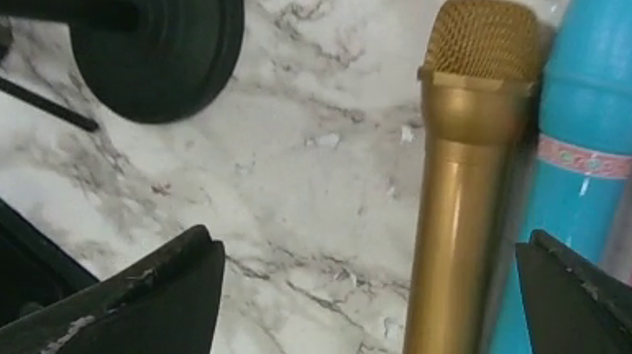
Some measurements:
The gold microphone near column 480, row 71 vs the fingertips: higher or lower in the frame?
higher

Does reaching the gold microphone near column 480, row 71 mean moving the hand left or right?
right

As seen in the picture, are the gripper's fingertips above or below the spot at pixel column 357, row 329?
above

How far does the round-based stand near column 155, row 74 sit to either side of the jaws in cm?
left by 11.7

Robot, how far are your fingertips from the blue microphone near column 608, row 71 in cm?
12.0

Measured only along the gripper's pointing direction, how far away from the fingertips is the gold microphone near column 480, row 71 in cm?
9.7

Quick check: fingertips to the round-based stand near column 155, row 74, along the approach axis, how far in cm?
17.1

